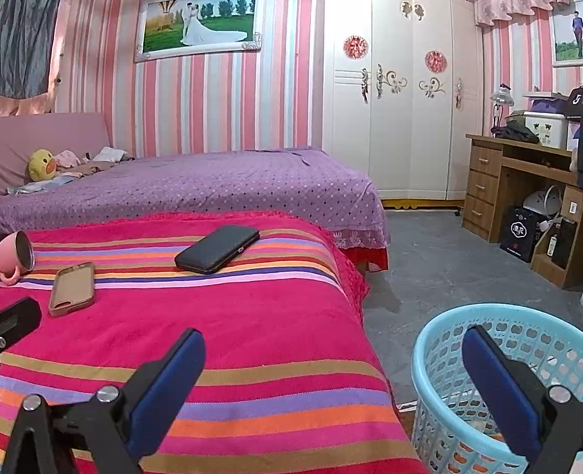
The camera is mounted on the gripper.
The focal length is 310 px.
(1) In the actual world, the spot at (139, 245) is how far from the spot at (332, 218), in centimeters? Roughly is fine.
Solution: Looks like 82 cm.
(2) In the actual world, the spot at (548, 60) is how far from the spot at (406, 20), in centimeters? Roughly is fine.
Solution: Looks like 127 cm.
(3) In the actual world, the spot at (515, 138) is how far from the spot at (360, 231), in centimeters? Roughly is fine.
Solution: Looks like 141 cm.
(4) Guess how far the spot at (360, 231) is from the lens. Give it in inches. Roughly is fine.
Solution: I'd say 48 in.
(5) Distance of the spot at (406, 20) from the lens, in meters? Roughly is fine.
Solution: I'd estimate 2.14 m.
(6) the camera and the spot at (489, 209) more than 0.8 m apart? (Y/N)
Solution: Y
